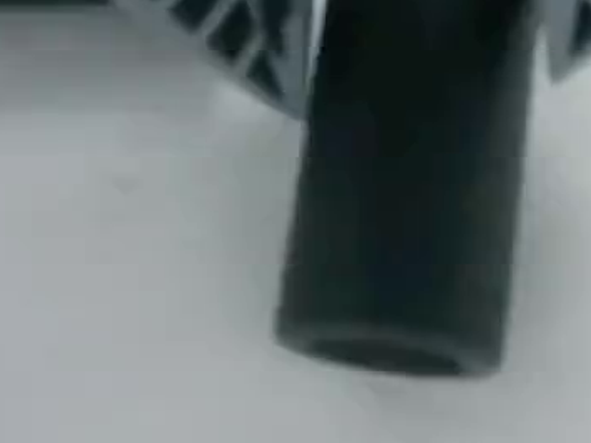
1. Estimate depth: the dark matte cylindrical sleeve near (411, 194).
The depth is 0.085 metres.
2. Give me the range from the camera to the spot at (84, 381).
0.172 metres from the camera.
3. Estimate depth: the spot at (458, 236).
The spot at (458, 236) sits about 0.086 metres away.
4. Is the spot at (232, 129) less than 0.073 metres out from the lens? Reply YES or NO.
NO
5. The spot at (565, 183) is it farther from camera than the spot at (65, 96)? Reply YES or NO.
NO
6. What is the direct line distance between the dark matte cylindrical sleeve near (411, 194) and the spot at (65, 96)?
It's about 0.094 metres.
